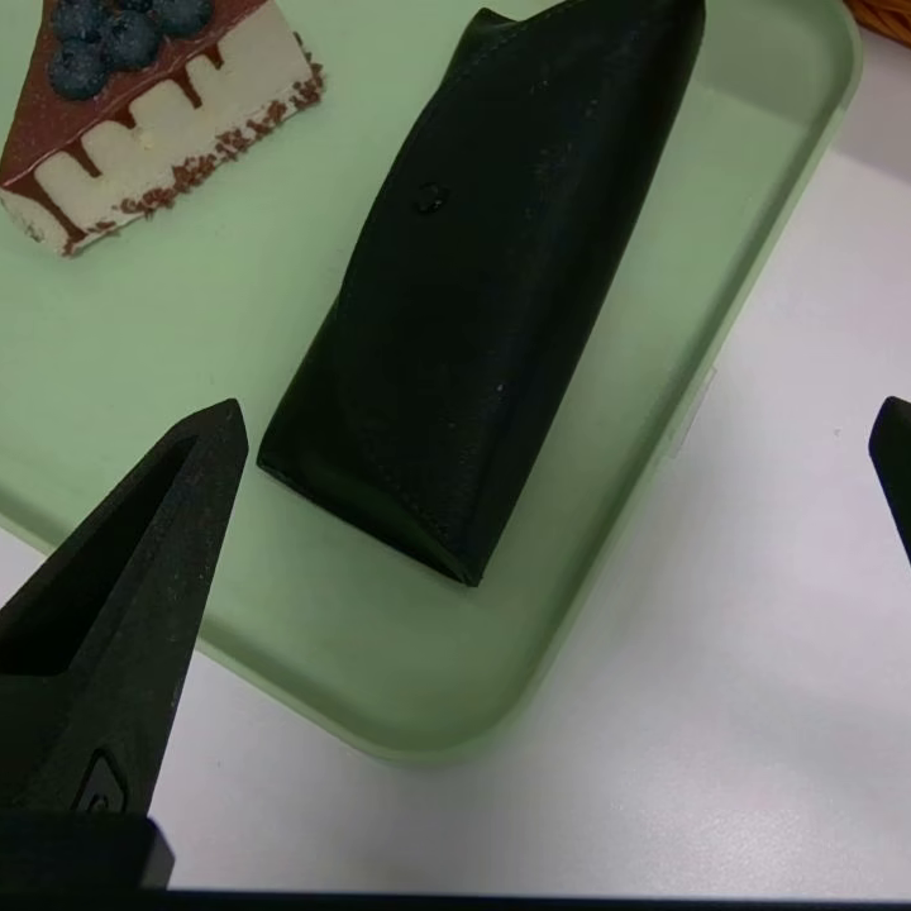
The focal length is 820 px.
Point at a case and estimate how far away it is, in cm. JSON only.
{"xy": [478, 292], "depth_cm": 20.6}
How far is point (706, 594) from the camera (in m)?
0.23
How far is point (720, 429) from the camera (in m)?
0.24
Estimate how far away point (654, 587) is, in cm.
22.6
